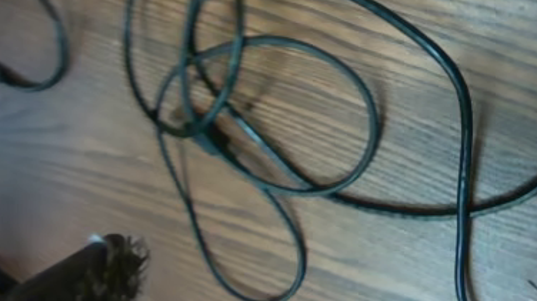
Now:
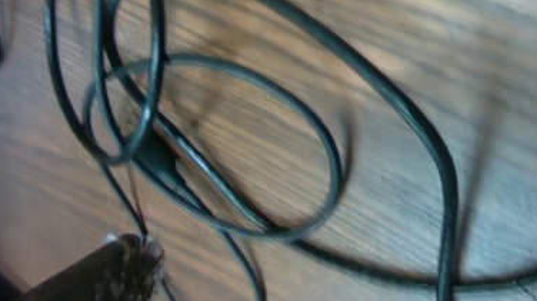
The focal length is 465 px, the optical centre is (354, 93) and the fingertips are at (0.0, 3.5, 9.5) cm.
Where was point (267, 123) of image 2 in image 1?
[314, 96]
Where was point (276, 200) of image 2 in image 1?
[319, 162]
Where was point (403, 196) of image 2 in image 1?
[426, 140]
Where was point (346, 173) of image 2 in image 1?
[380, 128]
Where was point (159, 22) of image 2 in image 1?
[238, 11]
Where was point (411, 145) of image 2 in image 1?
[433, 98]
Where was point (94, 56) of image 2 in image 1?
[182, 42]
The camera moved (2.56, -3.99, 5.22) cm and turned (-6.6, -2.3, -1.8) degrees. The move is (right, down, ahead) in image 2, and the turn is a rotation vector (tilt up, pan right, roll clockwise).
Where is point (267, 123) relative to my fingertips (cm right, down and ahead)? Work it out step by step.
Match in image 1: (314, 96)
Lens distortion: small
Without the rotation = (314, 96) rotated by (6.6, 2.3, 1.8) degrees = (333, 41)
Disparity in y = 41 - 123 = -82 px
Pixels from centre = 41 - 93 = -52 px
Depth = (focal length × move down - pixels from centre × move ahead) / disparity = (465 × (-3.99) - (-52) × 5.22) / (-82) = (-1855.35 - (-271.44)) / (-82) = -1583.91 / (-82) = 19.3 cm
Right of the camera = (x - centre x) × depth / focal length = (267 - 354) × 19.3 / 465 = -3.6 cm
Down from the camera = (y - centre y) × depth / focal length = (123 - 93) × 19.3 / 465 = 1.2 cm
Offset = (right, down, depth) - fingertips = (-3.6, 1.2, 19.3) - (0.0, 3.5, 9.5) = (-3.6, -2.3, 9.8) cm
Between the fingers? no
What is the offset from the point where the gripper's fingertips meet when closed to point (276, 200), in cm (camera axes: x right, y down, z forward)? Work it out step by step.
Match in image 1: (319, 162)
Lens distortion: small
Without the rotation = (319, 162) rotated by (6.6, 2.3, 1.8) degrees = (337, 107)
Disparity in y = 107 - 200 = -93 px
Pixels from centre = 107 - 93 = 14 px
Depth = (focal length × move down - pixels from centre × move ahead) / disparity = (465 × (-3.99) - 14 × 5.22) / (-93) = (-1855.35 - 73.08) / (-93) = -1928.43 / (-93) = 20.7 cm
Right of the camera = (x - centre x) × depth / focal length = (276 - 354) × 20.7 / 465 = -3.5 cm
Down from the camera = (y - centre y) × depth / focal length = (200 - 93) × 20.7 / 465 = 4.8 cm
Offset = (right, down, depth) - fingertips = (-3.5, 4.8, 20.7) - (0.0, 3.5, 9.5) = (-3.5, 1.3, 11.2) cm
Between the fingers? no
